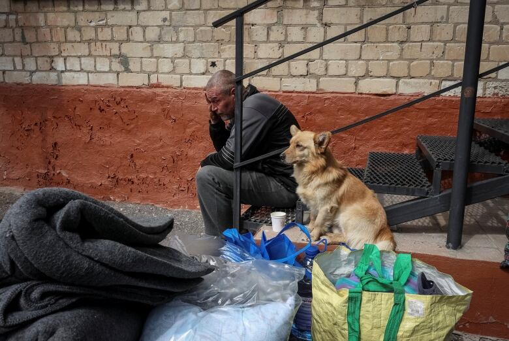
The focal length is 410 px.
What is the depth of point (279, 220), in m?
2.941
